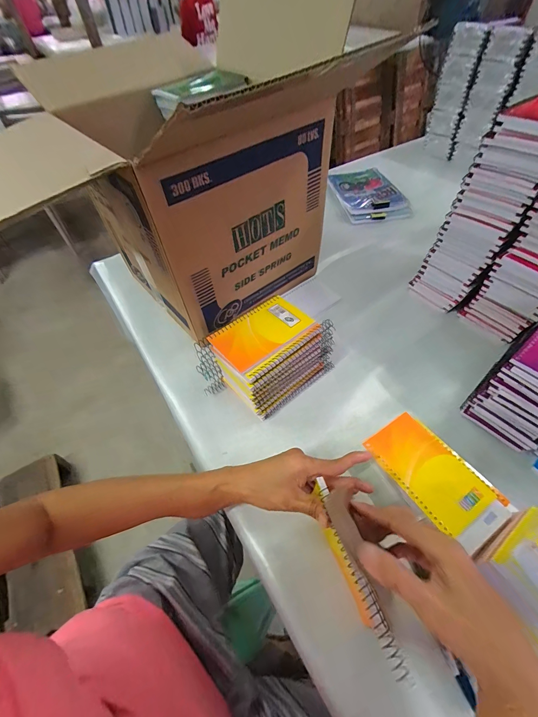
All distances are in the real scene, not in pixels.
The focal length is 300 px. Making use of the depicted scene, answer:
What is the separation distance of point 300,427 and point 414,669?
25.9 centimetres

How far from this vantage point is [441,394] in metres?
0.47

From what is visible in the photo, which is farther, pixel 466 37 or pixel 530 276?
pixel 466 37

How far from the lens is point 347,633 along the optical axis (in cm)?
30.2

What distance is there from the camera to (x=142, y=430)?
1371mm

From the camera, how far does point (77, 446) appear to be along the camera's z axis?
134.8 centimetres

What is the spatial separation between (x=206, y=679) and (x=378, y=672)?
0.23 meters

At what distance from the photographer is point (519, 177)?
1.299ft

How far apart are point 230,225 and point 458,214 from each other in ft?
1.16

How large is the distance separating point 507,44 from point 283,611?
125.7cm

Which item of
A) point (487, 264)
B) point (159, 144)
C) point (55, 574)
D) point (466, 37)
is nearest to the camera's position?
point (159, 144)

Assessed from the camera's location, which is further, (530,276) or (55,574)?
(55,574)

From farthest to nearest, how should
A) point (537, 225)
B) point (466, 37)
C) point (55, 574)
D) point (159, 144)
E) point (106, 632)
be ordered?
point (55, 574) > point (466, 37) > point (537, 225) > point (106, 632) > point (159, 144)

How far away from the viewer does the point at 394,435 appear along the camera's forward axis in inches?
15.16

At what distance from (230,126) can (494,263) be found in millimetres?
417

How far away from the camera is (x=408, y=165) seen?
1.05 m

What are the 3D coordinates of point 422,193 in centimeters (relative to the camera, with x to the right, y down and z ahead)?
(54.0, -58.2, 106.2)

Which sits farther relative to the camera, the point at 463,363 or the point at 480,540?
the point at 463,363

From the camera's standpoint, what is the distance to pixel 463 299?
0.54 metres

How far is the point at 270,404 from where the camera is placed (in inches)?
17.19

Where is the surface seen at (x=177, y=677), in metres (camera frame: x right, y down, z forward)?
(-0.104, 0.362, 0.342)

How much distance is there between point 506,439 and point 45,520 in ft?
1.86

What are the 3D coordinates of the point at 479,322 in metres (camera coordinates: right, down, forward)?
(0.377, -0.065, 0.539)
